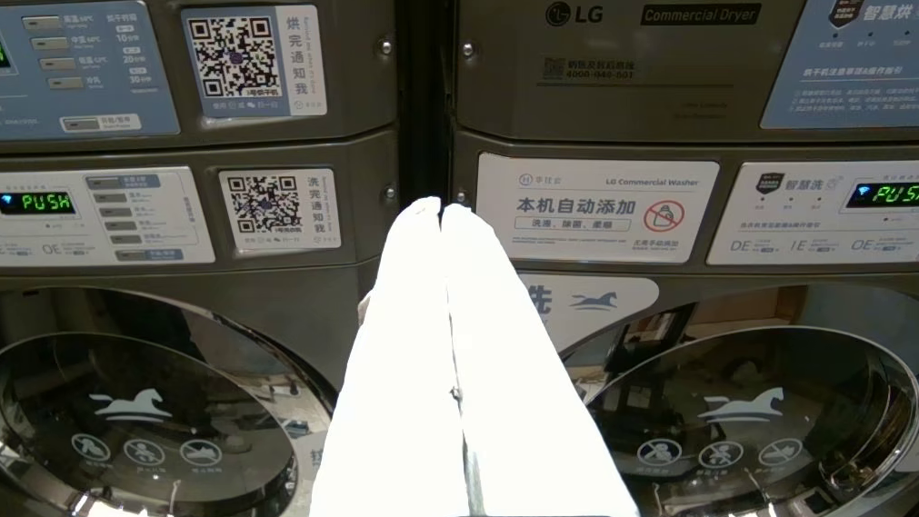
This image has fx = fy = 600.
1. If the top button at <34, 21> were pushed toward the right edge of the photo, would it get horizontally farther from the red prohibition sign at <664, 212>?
No
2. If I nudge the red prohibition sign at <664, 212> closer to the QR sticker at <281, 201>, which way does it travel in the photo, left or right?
Left
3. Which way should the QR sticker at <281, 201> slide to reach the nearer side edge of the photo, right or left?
Left
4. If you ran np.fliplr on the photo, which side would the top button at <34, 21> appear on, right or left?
Right
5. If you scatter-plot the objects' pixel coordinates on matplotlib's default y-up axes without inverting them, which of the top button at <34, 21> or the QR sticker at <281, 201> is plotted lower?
The top button
